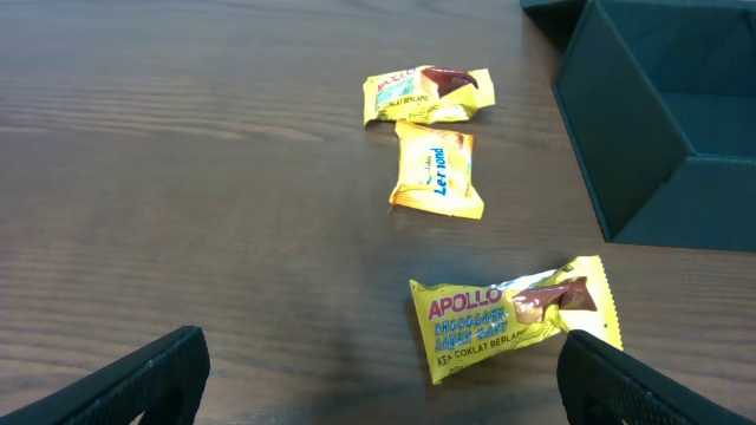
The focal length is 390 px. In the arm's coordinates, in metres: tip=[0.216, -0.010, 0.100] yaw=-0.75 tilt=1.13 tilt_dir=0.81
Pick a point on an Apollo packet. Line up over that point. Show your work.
Apollo packet: at (514, 318)
Where the gripper would land: below the image
Gap right in the image ≈ 0.067 m
Gap up in the image ≈ 0.044 m
Image right, in the arm's axes = (cos(yaw), sin(yaw)) = (cos(-0.75), sin(-0.75)) = (0.732, -0.682)
Image up, in the arm's axes = (-sin(yaw), cos(yaw)) = (0.682, 0.732)
Move = gap right × image right + gap up × image up = 0.067 × (0.732, -0.682) + 0.044 × (0.682, 0.732) = (0.079, -0.013) m
New position = tip + move = (0.216, -0.010) + (0.079, -0.013) = (0.295, -0.023) m
Length of the move = √(0.079² + (-0.013)²) = 0.080 m
Lined up to begin with (within 0.02 m)? 0.080 ≥ 0.02, so no
